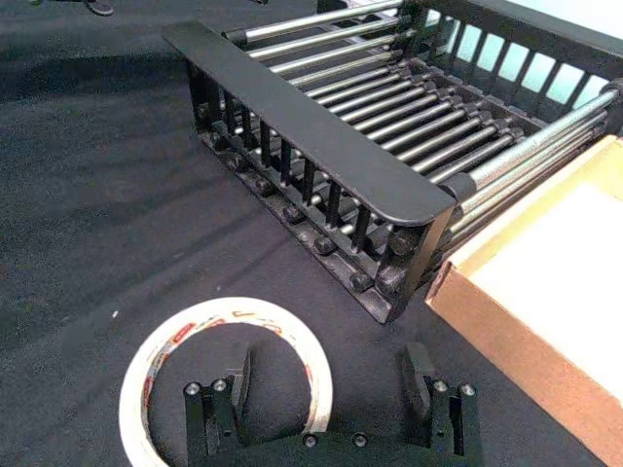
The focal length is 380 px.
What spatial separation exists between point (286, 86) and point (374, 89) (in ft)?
0.642

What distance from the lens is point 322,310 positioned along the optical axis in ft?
0.690

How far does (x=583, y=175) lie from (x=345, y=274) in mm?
203

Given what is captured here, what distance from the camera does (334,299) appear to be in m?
0.216

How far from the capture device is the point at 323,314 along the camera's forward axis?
0.209 metres

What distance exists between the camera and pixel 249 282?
0.220m

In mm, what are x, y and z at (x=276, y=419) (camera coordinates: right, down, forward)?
(-17, 81, 171)

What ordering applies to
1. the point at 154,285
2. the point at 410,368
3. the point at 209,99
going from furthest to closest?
the point at 209,99 > the point at 154,285 > the point at 410,368

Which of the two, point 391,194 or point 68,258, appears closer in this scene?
point 391,194

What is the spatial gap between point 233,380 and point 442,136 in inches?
9.84

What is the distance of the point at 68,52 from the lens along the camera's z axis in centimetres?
40.6

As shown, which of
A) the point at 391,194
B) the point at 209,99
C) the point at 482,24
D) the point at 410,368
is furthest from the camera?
the point at 482,24

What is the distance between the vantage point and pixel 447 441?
14.2 centimetres

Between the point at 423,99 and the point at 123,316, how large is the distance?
0.305 metres

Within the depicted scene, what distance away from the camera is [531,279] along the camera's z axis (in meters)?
0.233

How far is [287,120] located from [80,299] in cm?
14.6

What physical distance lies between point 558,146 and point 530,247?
2.59 inches

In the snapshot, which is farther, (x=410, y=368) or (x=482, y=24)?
(x=482, y=24)

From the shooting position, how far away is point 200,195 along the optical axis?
268 millimetres

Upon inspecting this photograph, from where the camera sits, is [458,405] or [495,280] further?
[495,280]

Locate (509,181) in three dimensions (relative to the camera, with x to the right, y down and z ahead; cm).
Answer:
(10.5, -3.1, 20.4)

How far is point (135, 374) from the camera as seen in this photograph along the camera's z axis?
170 mm

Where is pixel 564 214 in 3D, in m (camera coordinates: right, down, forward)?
(0.181, -0.018, 0.276)
